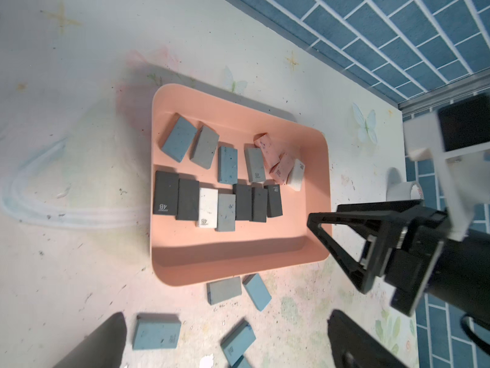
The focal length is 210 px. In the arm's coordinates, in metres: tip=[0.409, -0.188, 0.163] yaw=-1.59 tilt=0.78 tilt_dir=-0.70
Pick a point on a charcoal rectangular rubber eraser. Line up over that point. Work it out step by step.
Charcoal rectangular rubber eraser: pixel (167, 179)
Where the gripper would land: (155, 263)
Gap right in the picture ~ 0.008 m
Gap up in the picture ~ 0.082 m
Picture right, in the arm's axes = (cos(yaw), sin(yaw)) = (cos(-1.59), sin(-1.59)) = (-0.019, -1.000)
Picture up, in the arm's axes = (-sin(yaw), cos(yaw)) = (1.000, -0.019)
Move = gap right * picture right + gap up * picture up = 0.008 * (-0.019, -1.000) + 0.082 * (1.000, -0.019) = (0.082, -0.010) m
New position = tip + move = (0.409, -0.188) + (0.082, -0.010) = (0.491, -0.198) m
Distance to move = sqrt(0.082**2 + (-0.010)**2) = 0.083 m
Lined up already (within 0.02 m)? 0.083 >= 0.02, so no
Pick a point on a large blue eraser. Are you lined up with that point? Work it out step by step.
Large blue eraser: pixel (240, 339)
Where the gripper would land: (155, 263)
Gap right in the picture ~ 0.109 m
Gap up in the picture ~ -0.099 m
Picture right, in the arm's axes = (cos(yaw), sin(yaw)) = (cos(-1.59), sin(-1.59)) = (-0.019, -1.000)
Picture up, in the arm's axes = (-sin(yaw), cos(yaw)) = (1.000, -0.019)
Move = gap right * picture right + gap up * picture up = 0.109 * (-0.019, -1.000) + (-0.099) * (1.000, -0.019) = (-0.101, -0.107) m
New position = tip + move = (0.409, -0.188) + (-0.101, -0.107) = (0.308, -0.295) m
Distance to move = sqrt((-0.101)**2 + (-0.107)**2) = 0.147 m
Lined up (within 0.02 m)? 0.147 >= 0.02, so no
